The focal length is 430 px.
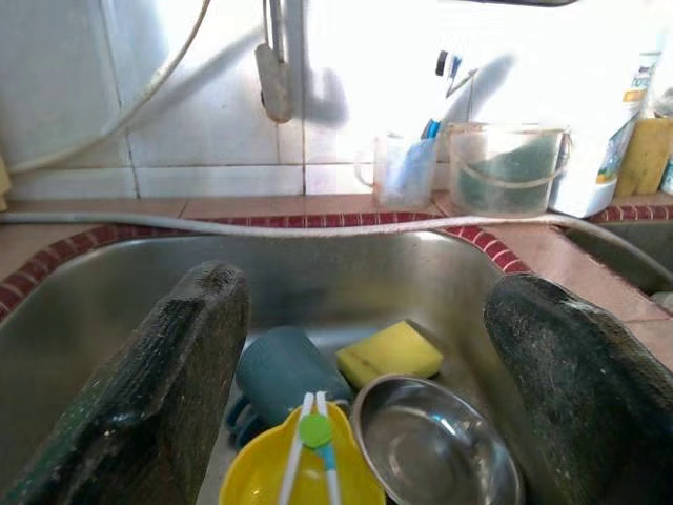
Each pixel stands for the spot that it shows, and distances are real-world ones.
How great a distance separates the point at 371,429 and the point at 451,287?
0.551ft

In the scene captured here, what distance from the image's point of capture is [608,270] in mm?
354

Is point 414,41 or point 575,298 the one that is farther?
point 414,41

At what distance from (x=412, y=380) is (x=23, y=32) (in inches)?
19.05

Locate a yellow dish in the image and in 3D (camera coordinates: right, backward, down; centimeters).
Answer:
(303, 479), at (-2.3, -27.8, 15.1)

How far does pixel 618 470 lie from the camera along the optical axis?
61 millimetres

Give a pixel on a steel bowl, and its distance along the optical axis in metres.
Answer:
(437, 446), 0.373 metres

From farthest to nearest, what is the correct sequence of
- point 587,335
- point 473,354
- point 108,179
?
point 108,179, point 473,354, point 587,335

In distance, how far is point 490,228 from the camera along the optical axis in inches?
16.73

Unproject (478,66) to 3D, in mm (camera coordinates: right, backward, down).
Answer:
(155, -466, -202)

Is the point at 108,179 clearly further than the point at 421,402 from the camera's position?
Yes

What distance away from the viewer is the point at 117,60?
1.364 feet

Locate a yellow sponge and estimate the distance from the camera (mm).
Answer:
(391, 354), 446 mm

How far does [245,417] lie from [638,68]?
1.586 ft

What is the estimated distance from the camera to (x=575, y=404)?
7.0 centimetres

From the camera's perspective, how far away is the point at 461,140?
41.0cm

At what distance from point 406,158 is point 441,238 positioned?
0.09 m

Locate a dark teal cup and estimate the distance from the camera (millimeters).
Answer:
(281, 371), 367 millimeters

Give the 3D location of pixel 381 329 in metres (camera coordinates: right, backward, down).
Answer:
(0.048, -0.484, 0.091)

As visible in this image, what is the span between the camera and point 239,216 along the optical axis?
1.466 ft

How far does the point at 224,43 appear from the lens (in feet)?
1.38
